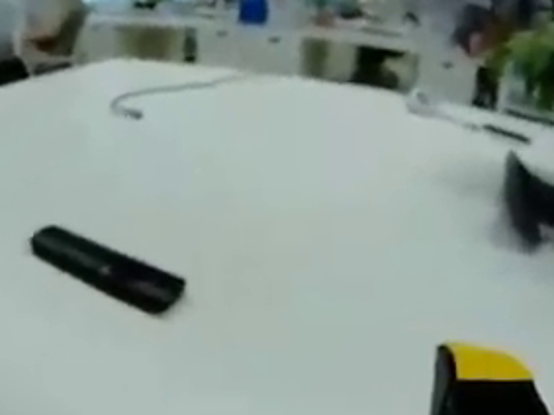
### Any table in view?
Yep

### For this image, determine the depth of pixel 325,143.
641 mm

